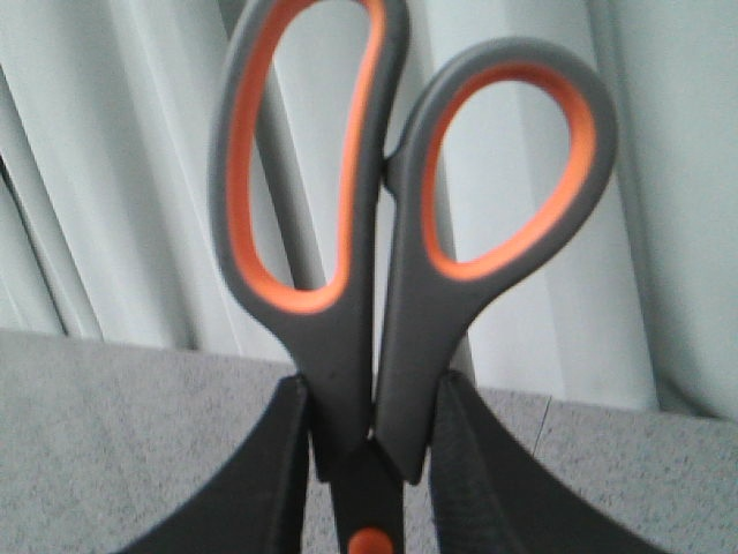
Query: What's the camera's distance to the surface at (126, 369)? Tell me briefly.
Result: Somewhere near 559 millimeters.
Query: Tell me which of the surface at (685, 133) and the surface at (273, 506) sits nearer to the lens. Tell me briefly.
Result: the surface at (273, 506)
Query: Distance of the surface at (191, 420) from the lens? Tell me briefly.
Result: About 459 millimeters.
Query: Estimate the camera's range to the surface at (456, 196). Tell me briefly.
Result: About 405 millimeters.
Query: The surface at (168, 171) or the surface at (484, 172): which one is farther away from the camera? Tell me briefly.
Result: The surface at (168, 171), by depth.
